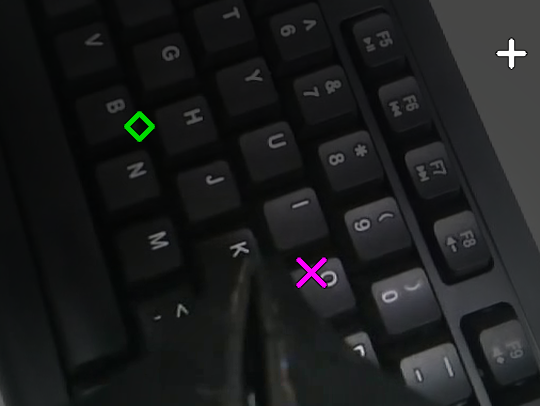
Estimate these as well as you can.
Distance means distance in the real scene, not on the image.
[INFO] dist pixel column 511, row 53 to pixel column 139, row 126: 11.7 centimetres
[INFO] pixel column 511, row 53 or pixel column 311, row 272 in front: Pixel column 311, row 272
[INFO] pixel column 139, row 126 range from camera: 13.9 centimetres
